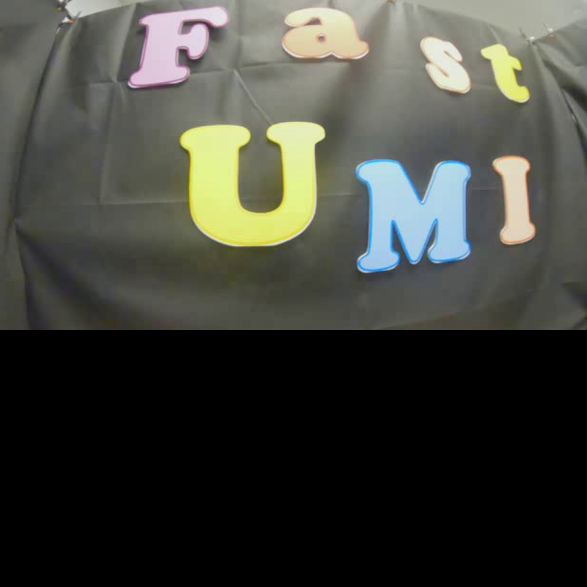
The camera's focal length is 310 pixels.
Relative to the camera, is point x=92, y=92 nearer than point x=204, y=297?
no
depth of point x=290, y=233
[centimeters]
70.7
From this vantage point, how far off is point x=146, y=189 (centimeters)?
70.8
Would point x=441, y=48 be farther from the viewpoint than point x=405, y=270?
yes
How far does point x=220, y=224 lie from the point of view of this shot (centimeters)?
69.9
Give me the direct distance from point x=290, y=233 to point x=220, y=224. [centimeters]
17.2
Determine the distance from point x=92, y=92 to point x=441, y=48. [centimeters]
116.1
